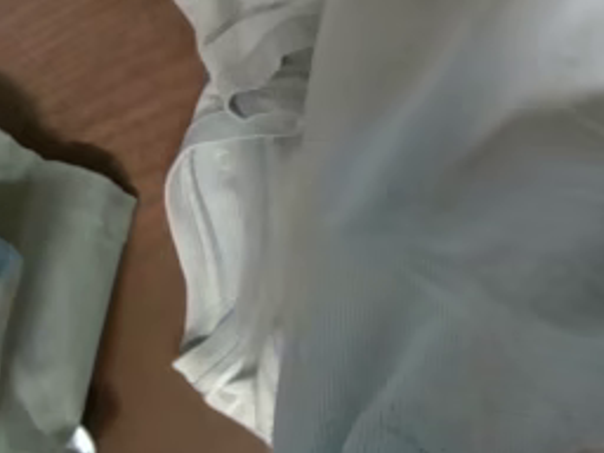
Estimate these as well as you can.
Looking through the camera, the spot at (1, 20) is about 40.8 centimeters away.
A straight line from the spot at (79, 388) to the spot at (3, 272) would be 7.1 centimeters long.
From the viewpoint of this photo, the spot at (50, 53) is 40.0 centimeters away.
